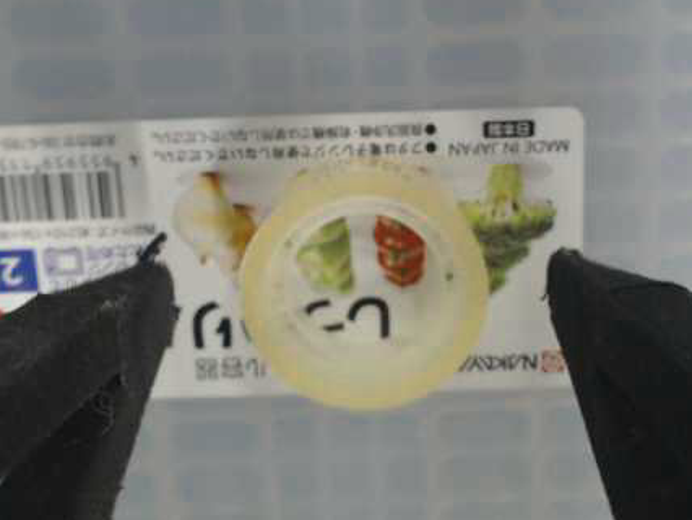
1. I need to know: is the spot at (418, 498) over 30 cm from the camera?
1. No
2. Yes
1
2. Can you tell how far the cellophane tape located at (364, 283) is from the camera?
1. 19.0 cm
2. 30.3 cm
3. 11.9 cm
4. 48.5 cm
1
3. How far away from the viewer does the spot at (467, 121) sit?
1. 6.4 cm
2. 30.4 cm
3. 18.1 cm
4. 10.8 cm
3
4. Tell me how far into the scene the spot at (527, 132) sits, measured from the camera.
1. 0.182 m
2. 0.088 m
1
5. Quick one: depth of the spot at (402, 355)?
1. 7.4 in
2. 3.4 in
1
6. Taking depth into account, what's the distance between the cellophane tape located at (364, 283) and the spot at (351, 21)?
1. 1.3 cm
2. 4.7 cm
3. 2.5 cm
2
